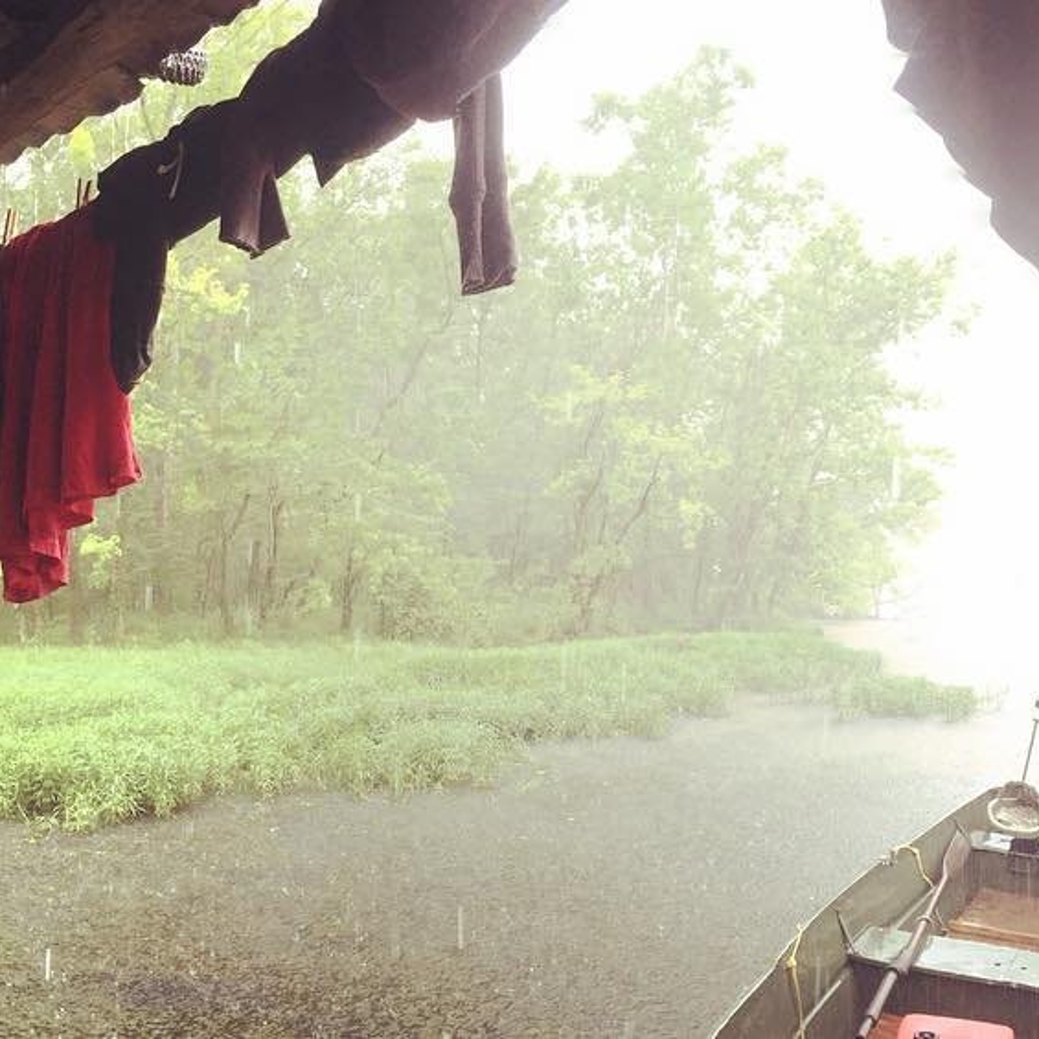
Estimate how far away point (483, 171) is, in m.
2.000
